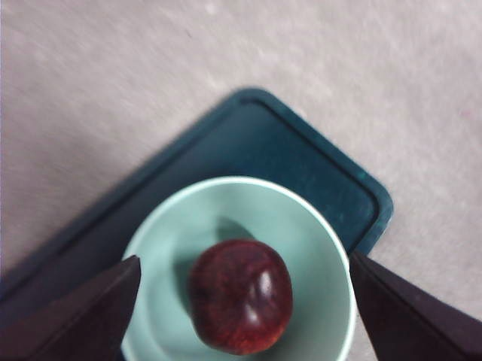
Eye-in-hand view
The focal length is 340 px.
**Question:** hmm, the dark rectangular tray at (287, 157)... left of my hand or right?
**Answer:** right

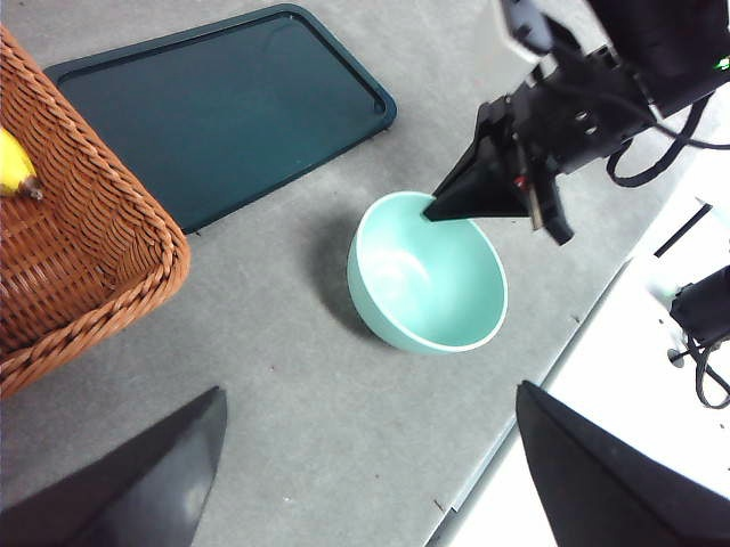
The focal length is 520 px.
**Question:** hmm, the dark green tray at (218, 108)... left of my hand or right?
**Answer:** left

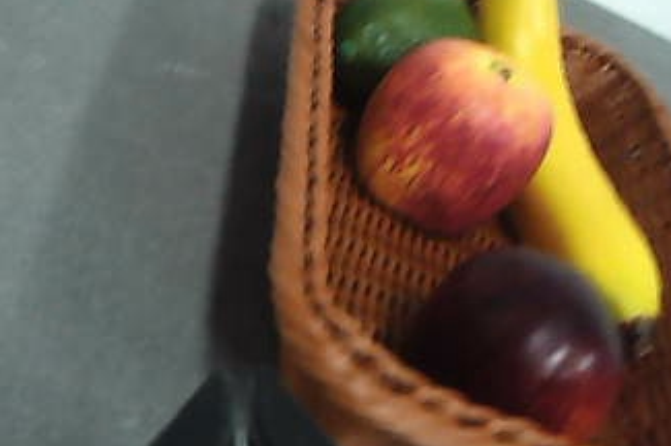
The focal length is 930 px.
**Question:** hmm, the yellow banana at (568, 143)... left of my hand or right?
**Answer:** right

